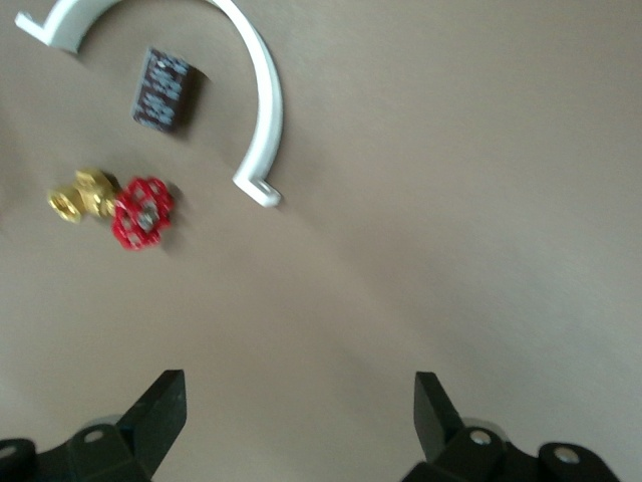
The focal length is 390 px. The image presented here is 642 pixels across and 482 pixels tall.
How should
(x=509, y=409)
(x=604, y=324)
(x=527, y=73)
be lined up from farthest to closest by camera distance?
(x=509, y=409), (x=604, y=324), (x=527, y=73)

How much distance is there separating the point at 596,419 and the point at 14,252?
0.479m

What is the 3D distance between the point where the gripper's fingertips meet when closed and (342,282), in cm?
13.2

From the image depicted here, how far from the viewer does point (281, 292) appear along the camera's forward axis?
11.72 inches

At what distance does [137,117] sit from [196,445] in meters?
0.278

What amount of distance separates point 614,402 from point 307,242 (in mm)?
256

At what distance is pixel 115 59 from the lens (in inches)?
10.64

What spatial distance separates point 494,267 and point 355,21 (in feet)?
0.617

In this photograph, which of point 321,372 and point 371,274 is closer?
point 371,274

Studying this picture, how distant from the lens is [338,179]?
0.271 m

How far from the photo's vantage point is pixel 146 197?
0.258 metres

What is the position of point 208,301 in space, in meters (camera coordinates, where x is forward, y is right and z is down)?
(0.307, -0.092, 0.045)

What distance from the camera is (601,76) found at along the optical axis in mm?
235

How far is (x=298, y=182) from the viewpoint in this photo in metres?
0.275

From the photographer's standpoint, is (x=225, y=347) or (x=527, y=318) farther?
(x=225, y=347)

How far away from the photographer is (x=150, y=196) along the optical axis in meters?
0.259

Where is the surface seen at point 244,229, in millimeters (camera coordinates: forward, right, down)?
(289, -59, -12)

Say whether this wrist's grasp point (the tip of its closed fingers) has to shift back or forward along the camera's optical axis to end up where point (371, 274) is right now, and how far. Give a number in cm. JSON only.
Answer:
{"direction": "forward", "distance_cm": 12.1}

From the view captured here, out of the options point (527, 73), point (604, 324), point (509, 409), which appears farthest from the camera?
point (509, 409)

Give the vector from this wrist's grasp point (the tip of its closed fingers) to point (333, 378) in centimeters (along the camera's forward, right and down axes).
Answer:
(14.6, 1.8, 4.4)

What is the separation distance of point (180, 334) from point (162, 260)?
64mm

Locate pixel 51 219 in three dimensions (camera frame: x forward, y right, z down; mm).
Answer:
(307, -217, -21)

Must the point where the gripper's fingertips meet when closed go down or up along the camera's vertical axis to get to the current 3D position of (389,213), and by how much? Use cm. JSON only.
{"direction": "up", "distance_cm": 8.5}

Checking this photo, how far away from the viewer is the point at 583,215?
0.256m

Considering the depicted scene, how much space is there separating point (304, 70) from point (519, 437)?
0.317 meters

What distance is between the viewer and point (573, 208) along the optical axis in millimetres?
256

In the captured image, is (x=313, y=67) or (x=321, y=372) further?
(x=321, y=372)
